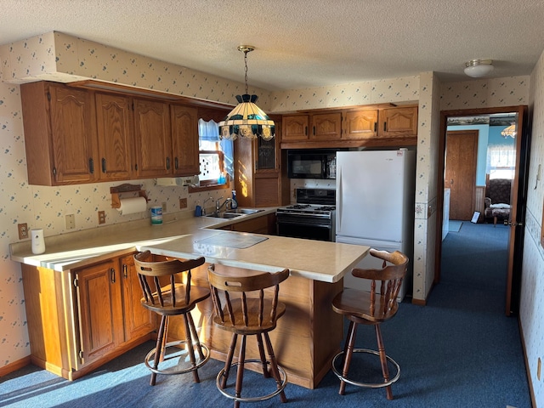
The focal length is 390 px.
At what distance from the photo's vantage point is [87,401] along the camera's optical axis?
99.0 inches

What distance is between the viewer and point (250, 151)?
496 centimetres

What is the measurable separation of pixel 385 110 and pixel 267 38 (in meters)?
2.09

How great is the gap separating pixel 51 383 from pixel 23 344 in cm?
47

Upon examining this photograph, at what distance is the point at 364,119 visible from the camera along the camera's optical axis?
4.47 metres

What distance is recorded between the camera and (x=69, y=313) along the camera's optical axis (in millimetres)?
2682

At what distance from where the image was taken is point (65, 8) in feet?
7.00

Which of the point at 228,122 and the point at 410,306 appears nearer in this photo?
the point at 228,122

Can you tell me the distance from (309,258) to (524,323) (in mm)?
1961

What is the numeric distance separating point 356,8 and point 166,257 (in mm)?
2220

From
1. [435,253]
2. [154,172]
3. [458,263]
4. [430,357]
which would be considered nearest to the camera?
[430,357]

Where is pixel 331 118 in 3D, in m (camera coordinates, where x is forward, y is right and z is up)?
(4.67, 0.71, 1.02)

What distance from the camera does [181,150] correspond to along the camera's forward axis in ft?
12.7

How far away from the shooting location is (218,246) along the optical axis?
119 inches

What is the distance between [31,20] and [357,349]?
2983 millimetres

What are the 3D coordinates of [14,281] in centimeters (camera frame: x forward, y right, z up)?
(290, -191, -58)

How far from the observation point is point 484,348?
3.14 m

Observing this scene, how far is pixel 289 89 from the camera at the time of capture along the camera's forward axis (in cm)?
475

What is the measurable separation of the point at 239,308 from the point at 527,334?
2175 millimetres

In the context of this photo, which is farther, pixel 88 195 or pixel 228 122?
pixel 88 195

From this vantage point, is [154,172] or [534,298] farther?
[154,172]

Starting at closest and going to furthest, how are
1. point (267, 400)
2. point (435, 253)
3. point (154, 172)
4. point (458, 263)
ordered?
point (267, 400)
point (154, 172)
point (435, 253)
point (458, 263)

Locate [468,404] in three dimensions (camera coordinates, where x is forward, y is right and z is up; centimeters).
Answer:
(245, 123, -126)
